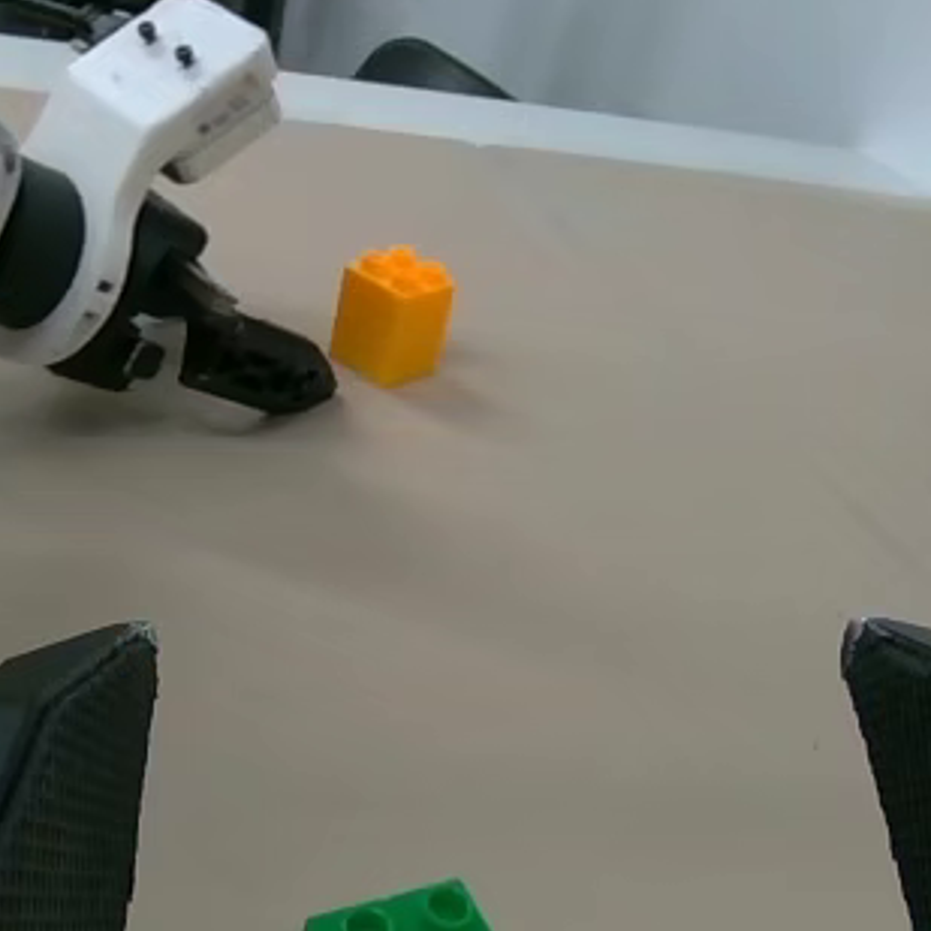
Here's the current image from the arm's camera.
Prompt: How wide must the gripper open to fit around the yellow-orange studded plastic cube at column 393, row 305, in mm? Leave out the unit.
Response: 40

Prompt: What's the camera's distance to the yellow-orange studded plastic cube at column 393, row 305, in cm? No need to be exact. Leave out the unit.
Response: 41

